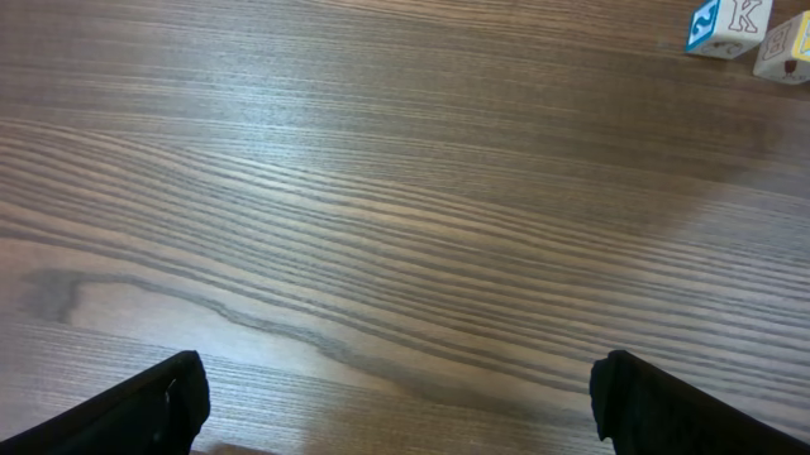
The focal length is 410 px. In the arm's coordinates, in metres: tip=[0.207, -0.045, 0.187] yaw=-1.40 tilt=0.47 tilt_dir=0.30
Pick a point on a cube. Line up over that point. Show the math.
Cube: at (729, 20)
Where the gripper would land: (423, 278)
Offset right in the image: about 0.188 m
Offset up in the image: about 0.164 m
Image right, in the arm's axes = (cos(yaw), sin(yaw)) = (cos(-1.40), sin(-1.40)) = (0.170, -0.985)
Image up, in the arm's axes = (-sin(yaw), cos(yaw)) = (0.985, 0.170)
Move = offset right * image right + offset up * image up = 0.188 * (0.170, -0.985) + 0.164 * (0.985, 0.170) = (0.194, -0.157) m
Target = tip + move = (0.207, -0.045) + (0.194, -0.157) = (0.401, -0.202) m
Distance to move = sqrt(0.194^2 + (-0.157)^2) = 0.250 m
Lined up already (within 0.02 m)? 0.250 >= 0.02, so no
